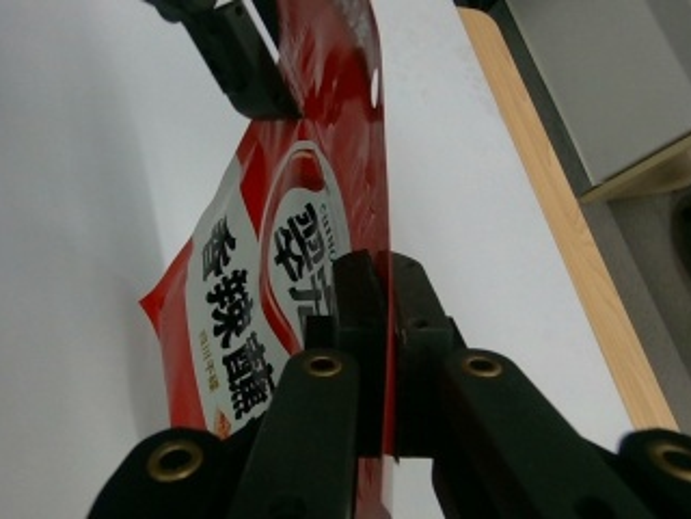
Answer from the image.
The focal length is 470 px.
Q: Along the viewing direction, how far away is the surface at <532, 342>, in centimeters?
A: 39.1 cm.
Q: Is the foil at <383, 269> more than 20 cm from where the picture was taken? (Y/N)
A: N.
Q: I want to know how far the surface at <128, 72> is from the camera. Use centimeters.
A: 32.4 cm.
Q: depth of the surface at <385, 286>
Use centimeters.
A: 9.0 cm.
